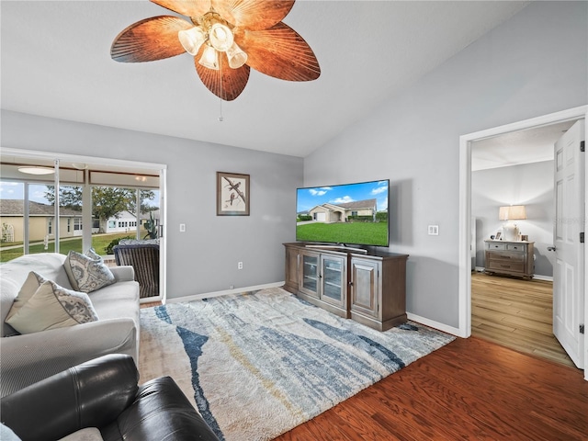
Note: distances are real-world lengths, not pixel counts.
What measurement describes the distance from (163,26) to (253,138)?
265cm

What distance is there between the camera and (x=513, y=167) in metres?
5.52

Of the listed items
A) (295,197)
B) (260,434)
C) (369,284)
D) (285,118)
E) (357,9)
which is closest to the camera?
(260,434)

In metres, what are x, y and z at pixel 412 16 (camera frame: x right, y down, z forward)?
(1.00, -1.72, 2.25)

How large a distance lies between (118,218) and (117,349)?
15.7ft

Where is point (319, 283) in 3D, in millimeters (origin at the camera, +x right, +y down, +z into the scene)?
(330, 823, 3479)

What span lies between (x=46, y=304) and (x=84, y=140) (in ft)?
8.05

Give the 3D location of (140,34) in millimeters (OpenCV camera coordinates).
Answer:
(-741, -896, 1281)

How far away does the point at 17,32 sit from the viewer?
1960mm

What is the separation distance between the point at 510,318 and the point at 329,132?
3273 millimetres

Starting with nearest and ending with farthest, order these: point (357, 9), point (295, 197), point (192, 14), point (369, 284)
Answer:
point (192, 14)
point (357, 9)
point (369, 284)
point (295, 197)

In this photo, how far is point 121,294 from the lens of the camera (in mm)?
2355

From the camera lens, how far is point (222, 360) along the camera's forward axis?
2166 mm

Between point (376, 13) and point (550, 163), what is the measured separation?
507 cm

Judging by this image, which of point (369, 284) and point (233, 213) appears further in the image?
point (233, 213)

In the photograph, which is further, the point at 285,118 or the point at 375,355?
the point at 285,118

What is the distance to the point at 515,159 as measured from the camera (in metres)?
5.05

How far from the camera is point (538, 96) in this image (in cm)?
219

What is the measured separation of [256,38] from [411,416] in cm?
229

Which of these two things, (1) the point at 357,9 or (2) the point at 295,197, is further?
(2) the point at 295,197

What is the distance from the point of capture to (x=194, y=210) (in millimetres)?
3762

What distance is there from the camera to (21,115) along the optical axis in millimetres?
2787

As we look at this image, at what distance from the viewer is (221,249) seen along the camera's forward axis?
3.99m
